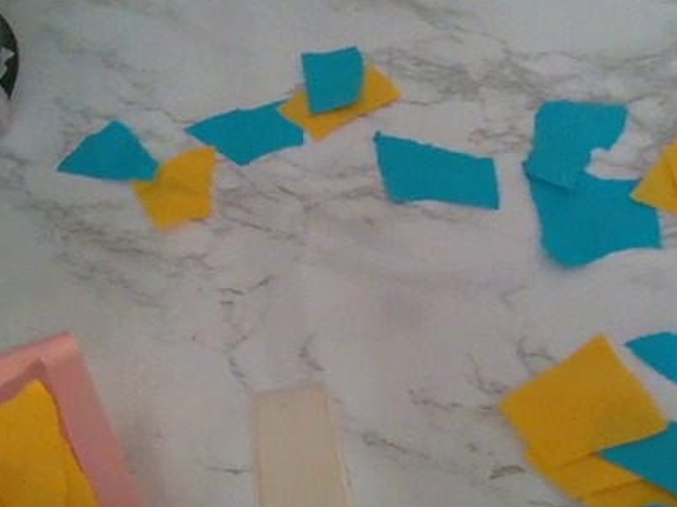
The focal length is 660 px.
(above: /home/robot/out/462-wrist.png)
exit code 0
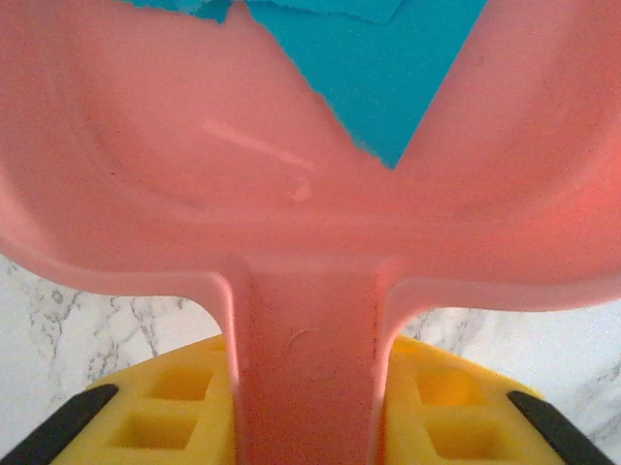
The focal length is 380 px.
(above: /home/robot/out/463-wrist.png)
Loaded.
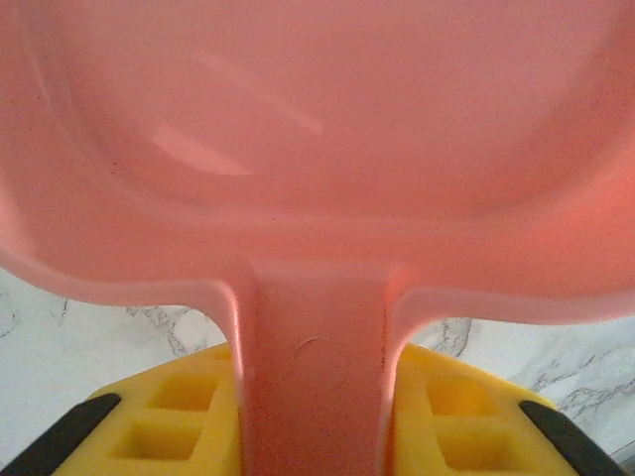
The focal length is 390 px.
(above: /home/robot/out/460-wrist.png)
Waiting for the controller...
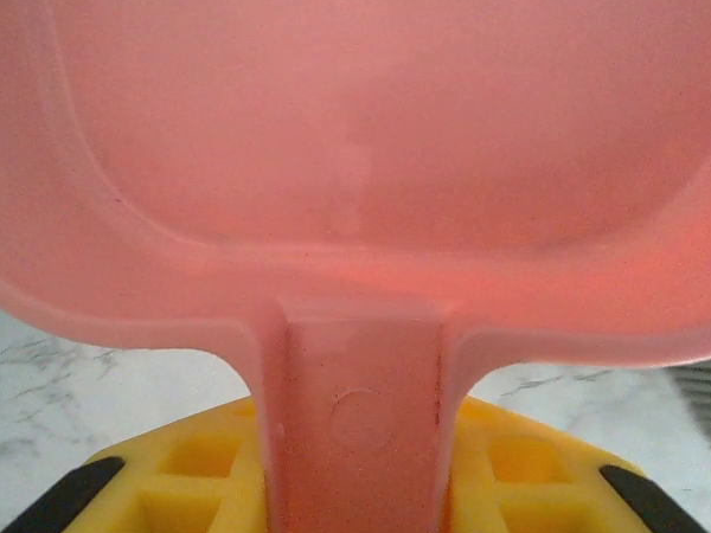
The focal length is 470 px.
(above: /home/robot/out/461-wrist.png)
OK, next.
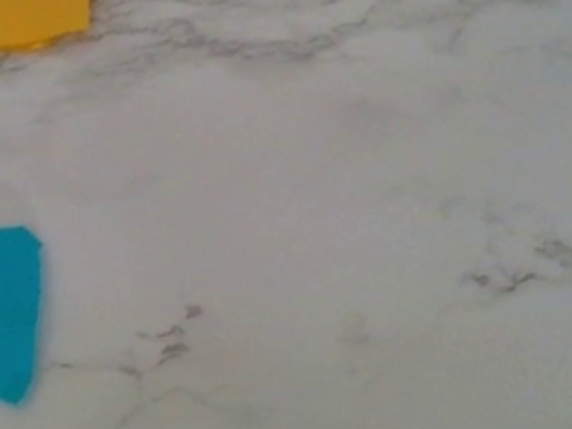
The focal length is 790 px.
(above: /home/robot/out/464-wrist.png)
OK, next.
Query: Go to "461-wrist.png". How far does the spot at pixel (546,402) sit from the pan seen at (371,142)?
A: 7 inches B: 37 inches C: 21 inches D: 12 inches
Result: D
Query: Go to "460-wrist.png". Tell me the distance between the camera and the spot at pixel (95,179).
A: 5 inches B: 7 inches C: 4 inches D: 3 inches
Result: C
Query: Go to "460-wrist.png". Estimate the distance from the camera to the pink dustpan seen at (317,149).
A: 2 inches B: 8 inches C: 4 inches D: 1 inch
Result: C
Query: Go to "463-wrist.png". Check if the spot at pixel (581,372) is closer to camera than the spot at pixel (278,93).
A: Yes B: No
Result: B
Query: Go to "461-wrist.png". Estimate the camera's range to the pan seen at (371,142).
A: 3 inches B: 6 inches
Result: A
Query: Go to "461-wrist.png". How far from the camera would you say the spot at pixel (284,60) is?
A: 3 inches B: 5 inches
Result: A
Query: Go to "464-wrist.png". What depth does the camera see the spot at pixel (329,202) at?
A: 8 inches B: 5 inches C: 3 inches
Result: A
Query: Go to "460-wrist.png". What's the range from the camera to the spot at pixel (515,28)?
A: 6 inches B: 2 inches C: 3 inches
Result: C
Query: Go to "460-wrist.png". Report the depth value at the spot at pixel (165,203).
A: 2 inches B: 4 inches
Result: B
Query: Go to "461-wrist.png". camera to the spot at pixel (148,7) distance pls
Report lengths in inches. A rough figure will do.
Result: 3 inches
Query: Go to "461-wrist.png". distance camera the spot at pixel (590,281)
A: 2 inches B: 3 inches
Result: B
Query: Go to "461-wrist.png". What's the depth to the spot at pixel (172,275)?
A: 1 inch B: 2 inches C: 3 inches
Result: C
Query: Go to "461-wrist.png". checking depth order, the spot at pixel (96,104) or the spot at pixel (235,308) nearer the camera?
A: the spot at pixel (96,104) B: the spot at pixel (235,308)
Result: B
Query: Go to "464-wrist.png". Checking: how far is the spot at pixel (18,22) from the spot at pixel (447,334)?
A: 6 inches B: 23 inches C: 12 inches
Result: A
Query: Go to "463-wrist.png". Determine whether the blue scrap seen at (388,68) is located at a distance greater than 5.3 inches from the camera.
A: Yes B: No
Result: B
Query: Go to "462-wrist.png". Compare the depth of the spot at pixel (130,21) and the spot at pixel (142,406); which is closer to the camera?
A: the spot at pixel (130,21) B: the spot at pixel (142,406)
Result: B
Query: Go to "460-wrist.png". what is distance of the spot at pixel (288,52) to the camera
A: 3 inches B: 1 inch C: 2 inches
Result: A
